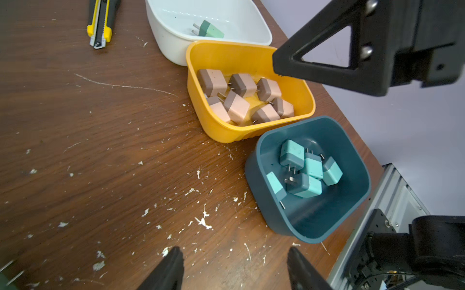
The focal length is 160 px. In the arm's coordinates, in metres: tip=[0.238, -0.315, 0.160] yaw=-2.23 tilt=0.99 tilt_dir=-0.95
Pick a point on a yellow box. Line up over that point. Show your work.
Yellow box: at (219, 130)
Going straight down, the gripper lands at: (189, 247)
Offset right in the picture ≈ 0.019 m
Offset up in the picture ≈ 0.148 m
Picture right, in the arm's axes = (cos(yaw), sin(yaw)) = (cos(-2.23), sin(-2.23)) = (-0.612, -0.790)
Picture up, in the arm's axes = (-sin(yaw), cos(yaw)) = (0.790, -0.612)
Move = offset right × picture right + offset up × picture up = 0.019 × (-0.612, -0.790) + 0.148 × (0.790, -0.612) = (0.105, -0.106) m
Target = tip + move = (0.238, -0.315) + (0.105, -0.106) = (0.343, -0.421) m
Distance to move = √(0.105² + (-0.106)²) = 0.149 m
Lined up before the move (within 0.02 m)? 0.149 ≥ 0.02, so no
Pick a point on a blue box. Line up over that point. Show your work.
Blue box: at (263, 213)
Going straight down, the gripper lands at: (189, 247)
Offset right in the picture ≈ 0.109 m
Offset up in the picture ≈ 0.043 m
Picture right, in the arm's axes = (cos(yaw), sin(yaw)) = (cos(-2.23), sin(-2.23)) = (-0.612, -0.790)
Picture up, in the arm's axes = (-sin(yaw), cos(yaw)) = (0.790, -0.612)
Move = offset right × picture right + offset up × picture up = 0.109 × (-0.612, -0.790) + 0.043 × (0.790, -0.612) = (-0.033, -0.112) m
Target = tip + move = (0.238, -0.315) + (-0.033, -0.112) = (0.205, -0.427) m
Distance to move = √((-0.033)² + (-0.112)²) = 0.117 m
Lined up before the move (within 0.02 m)? 0.117 ≥ 0.02, so no
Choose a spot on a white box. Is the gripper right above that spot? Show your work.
White box: at (171, 45)
Going straight down, the gripper lands at: (189, 247)
Offset right in the picture ≈ -0.070 m
Offset up in the picture ≈ 0.283 m
Picture right, in the arm's axes = (cos(yaw), sin(yaw)) = (cos(-2.23), sin(-2.23)) = (-0.612, -0.790)
Picture up, in the arm's axes = (-sin(yaw), cos(yaw)) = (0.790, -0.612)
Move = offset right × picture right + offset up × picture up = -0.070 × (-0.612, -0.790) + 0.283 × (0.790, -0.612) = (0.266, -0.118) m
Target = tip + move = (0.238, -0.315) + (0.266, -0.118) = (0.504, -0.433) m
Distance to move = √(0.266² + (-0.118)²) = 0.291 m
Lined up (within 0.02 m)? 0.291 ≥ 0.02, so no
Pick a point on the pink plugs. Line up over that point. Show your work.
Pink plugs: at (236, 111)
Going straight down, the gripper lands at: (189, 247)
Offset right in the picture ≈ 0.055 m
Offset up in the picture ≈ 0.203 m
Picture right, in the arm's axes = (cos(yaw), sin(yaw)) = (cos(-2.23), sin(-2.23)) = (-0.612, -0.790)
Picture up, in the arm's axes = (-sin(yaw), cos(yaw)) = (0.790, -0.612)
Move = offset right × picture right + offset up × picture up = 0.055 × (-0.612, -0.790) + 0.203 × (0.790, -0.612) = (0.127, -0.168) m
Target = tip + move = (0.238, -0.315) + (0.127, -0.168) = (0.365, -0.483) m
Distance to move = √(0.127² + (-0.168)²) = 0.211 m
Lined up before the move (within 0.02 m)? 0.211 ≥ 0.02, so no
